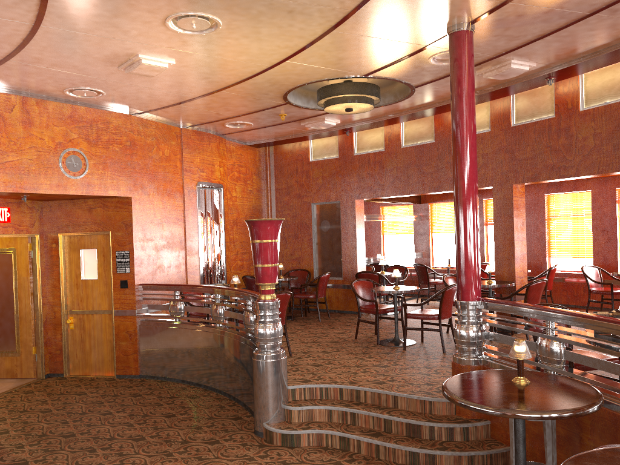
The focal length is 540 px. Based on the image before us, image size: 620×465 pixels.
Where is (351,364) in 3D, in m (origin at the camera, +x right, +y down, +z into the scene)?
(0.46, 1.39, 5.97)

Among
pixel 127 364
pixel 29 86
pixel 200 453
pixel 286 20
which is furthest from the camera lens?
pixel 127 364

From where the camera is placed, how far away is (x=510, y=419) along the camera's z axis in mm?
3562

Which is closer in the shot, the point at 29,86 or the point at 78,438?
the point at 78,438

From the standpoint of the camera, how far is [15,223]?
6963 mm

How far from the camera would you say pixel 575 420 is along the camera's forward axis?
361 centimetres

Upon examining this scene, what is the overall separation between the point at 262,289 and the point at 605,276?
675 cm

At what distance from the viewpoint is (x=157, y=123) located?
771cm

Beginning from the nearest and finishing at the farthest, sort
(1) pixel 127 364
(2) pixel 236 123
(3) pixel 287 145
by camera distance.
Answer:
(1) pixel 127 364
(2) pixel 236 123
(3) pixel 287 145

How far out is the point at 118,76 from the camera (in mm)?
5685

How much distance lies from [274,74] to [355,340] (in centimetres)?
363

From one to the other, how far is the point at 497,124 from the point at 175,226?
487 cm

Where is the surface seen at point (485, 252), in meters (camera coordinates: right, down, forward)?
(3.54, 0.26, 10.83)

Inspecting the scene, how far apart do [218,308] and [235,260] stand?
3.09 metres

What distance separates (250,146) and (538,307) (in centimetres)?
709

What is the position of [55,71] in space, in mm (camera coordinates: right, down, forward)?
(-2585, -1708, 5451)

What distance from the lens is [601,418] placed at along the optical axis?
11.1ft

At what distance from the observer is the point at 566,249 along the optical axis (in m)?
9.68

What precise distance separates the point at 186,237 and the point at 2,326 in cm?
280

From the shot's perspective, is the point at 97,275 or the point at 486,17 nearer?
the point at 486,17

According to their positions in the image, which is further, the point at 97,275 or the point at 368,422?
the point at 97,275

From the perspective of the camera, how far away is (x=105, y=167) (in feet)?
22.7

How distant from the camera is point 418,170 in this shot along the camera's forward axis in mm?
8652
